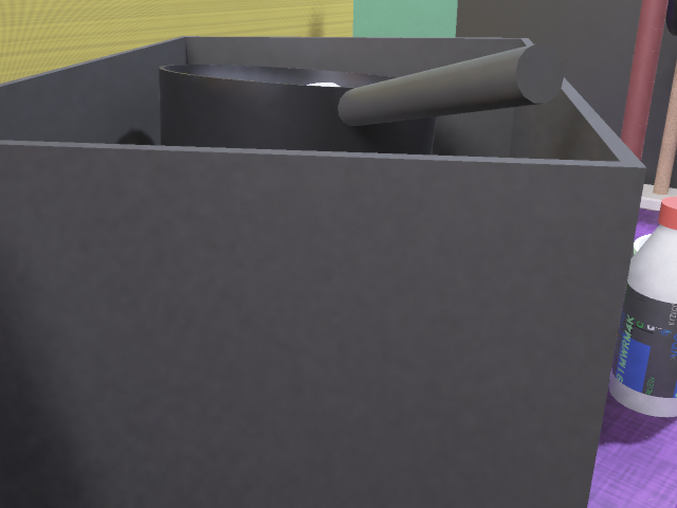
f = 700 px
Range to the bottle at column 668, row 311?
approx. 439 millimeters
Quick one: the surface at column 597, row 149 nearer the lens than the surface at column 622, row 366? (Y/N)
Y
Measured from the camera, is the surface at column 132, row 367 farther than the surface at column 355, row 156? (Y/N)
Y
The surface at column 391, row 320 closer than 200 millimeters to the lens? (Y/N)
N
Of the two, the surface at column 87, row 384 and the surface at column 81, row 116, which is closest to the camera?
the surface at column 87, row 384
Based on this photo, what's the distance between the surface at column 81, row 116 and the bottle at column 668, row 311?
approx. 392 millimeters
